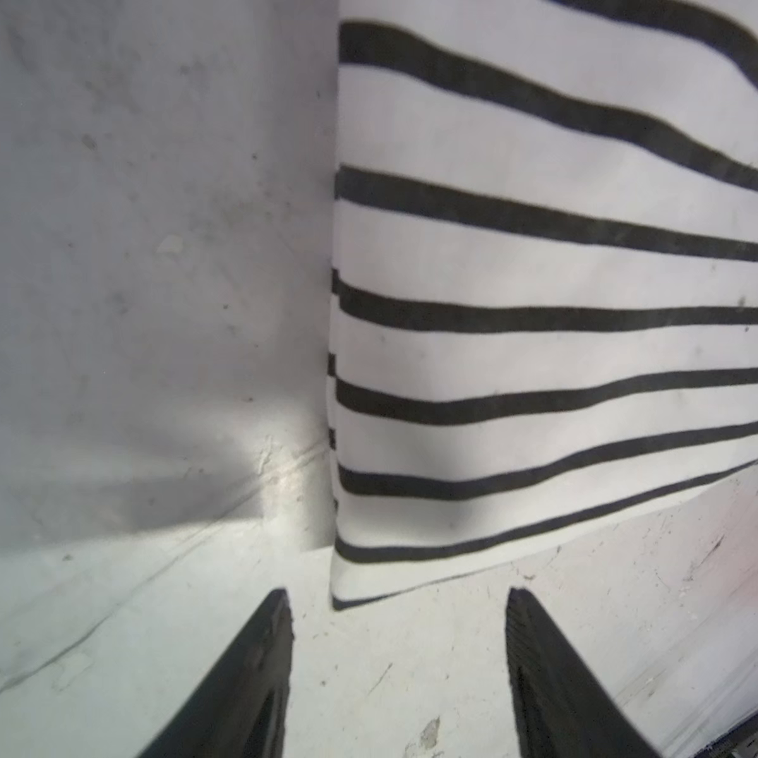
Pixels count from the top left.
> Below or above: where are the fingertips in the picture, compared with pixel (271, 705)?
above
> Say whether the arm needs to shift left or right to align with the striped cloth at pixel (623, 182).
right
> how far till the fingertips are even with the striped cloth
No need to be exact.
3 cm
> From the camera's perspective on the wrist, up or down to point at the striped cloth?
up
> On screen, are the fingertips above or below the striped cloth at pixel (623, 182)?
below
